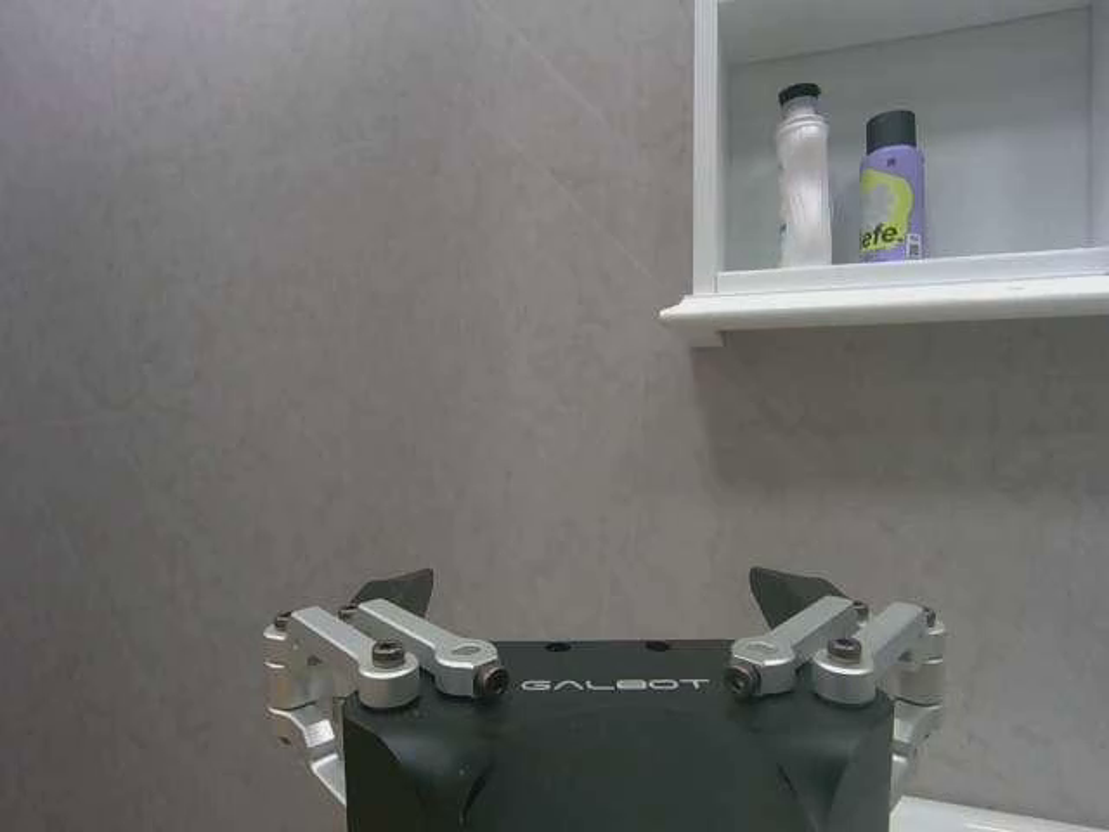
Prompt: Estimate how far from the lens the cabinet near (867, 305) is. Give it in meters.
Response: 0.45

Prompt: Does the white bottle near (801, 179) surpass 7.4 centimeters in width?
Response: nope

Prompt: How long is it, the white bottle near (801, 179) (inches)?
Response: 6

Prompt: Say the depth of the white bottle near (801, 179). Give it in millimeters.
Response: 508

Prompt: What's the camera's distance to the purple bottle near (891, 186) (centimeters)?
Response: 49

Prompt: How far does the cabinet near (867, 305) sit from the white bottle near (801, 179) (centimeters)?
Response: 12

